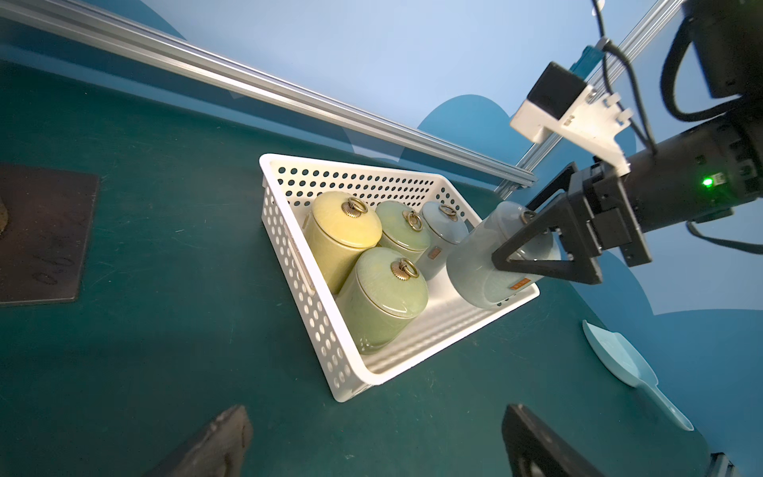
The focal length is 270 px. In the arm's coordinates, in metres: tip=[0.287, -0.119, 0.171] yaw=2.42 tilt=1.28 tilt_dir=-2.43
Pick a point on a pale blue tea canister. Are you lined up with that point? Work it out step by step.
Pale blue tea canister: pixel (475, 264)
Where the gripper would land if it went straight down: (283, 476)
Error right in the picture: about 0.129 m
Error up in the picture: about 0.152 m
Picture right, in the arm's axes = (cos(yaw), sin(yaw)) = (cos(2.42), sin(2.42)) = (-0.751, 0.661)
Picture up, in the arm's axes = (-sin(yaw), cos(yaw)) = (-0.661, -0.751)
Move = error right * picture right + error up * picture up = 0.129 * (-0.751, 0.661) + 0.152 * (-0.661, -0.751) = (-0.197, -0.029) m
New position = tip + move = (0.287, -0.119) + (-0.197, -0.029) = (0.090, -0.148) m
Distance to move = sqrt((-0.197)^2 + (-0.029)^2) = 0.199 m
Lined up (within 0.02 m)? 0.199 >= 0.02, so no
